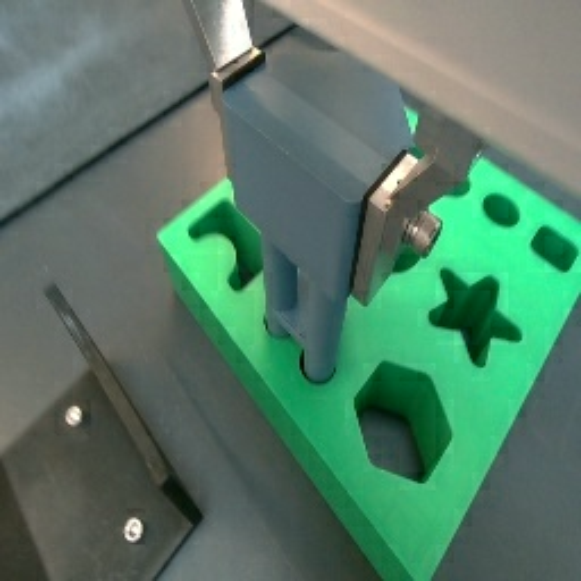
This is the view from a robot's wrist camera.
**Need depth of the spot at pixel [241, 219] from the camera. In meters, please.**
0.264 m, roughly.

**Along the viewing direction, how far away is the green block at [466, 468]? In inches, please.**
Maybe 7.1 in.

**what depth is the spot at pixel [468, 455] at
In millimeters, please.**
Depth: 183 mm.

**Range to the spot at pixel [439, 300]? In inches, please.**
I'd say 8.9 in.

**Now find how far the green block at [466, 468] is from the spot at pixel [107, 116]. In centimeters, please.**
About 40.1 cm, straight-line.

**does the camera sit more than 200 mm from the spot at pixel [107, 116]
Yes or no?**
Yes.

